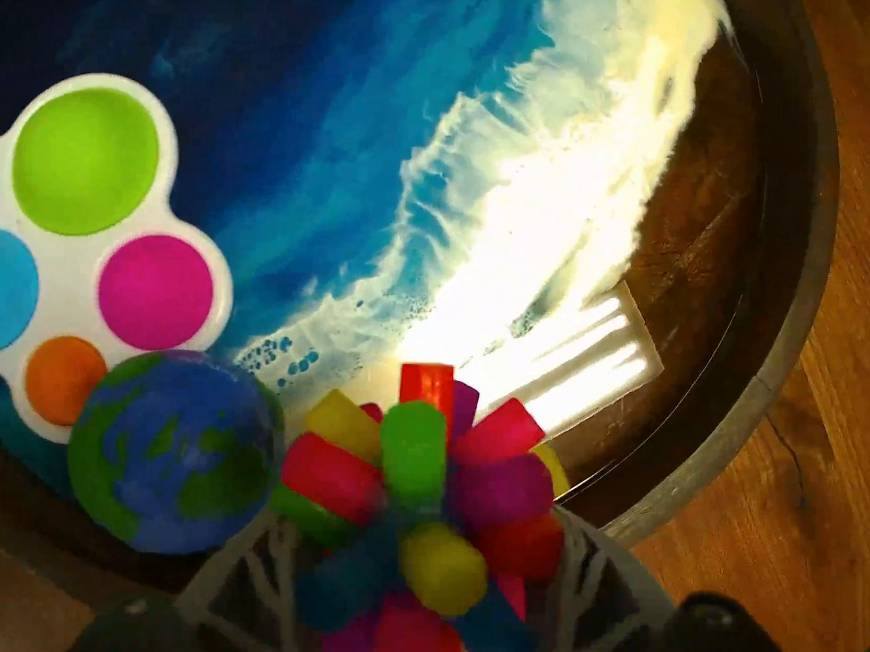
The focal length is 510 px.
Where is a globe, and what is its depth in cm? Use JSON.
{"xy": [171, 451], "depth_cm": 13.1}
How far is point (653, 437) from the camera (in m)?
0.207
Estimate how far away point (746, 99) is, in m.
0.224
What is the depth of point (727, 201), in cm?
22.1
